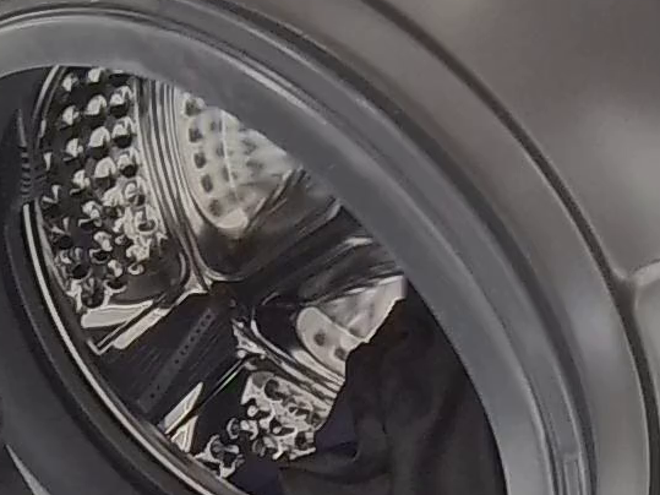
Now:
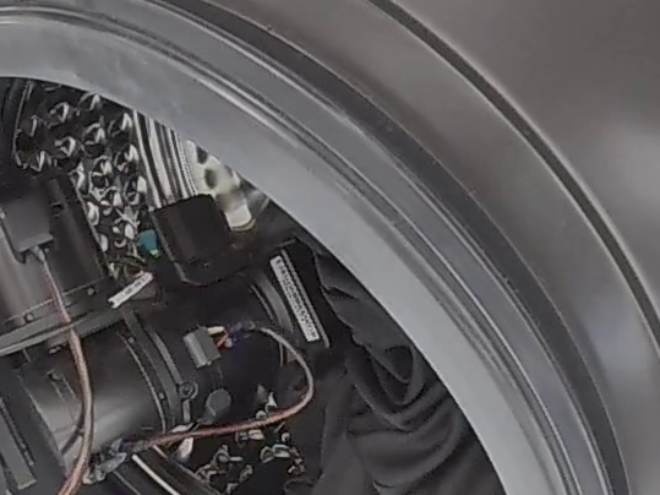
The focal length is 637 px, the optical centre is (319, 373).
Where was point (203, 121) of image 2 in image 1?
[250, 104]
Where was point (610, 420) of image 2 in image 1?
[569, 341]
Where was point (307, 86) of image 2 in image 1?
[333, 76]
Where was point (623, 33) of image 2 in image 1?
[567, 37]
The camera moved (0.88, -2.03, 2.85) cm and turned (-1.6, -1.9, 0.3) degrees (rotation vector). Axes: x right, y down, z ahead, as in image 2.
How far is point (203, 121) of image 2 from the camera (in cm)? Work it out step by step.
In image 1: (250, 104)
Lens distortion: too large to triangulate
Depth ≈ 11.2 cm
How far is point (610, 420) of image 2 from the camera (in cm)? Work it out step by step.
In image 1: (569, 341)
Lens distortion: too large to triangulate
Depth ≈ 11.1 cm
